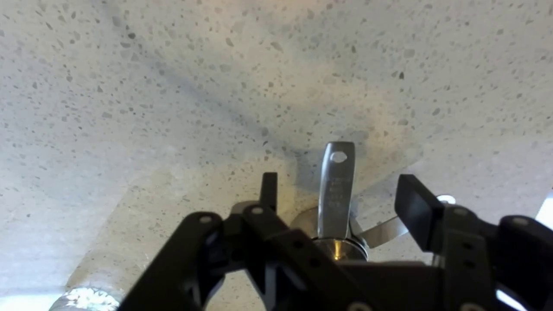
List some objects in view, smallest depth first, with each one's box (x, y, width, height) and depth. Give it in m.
shiny metallic object: [318, 142, 37, 97]; 0.179 m
shiny metallic object: [314, 238, 53, 23]; 0.194 m
shiny metallic object: [359, 216, 49, 32]; 0.217 m

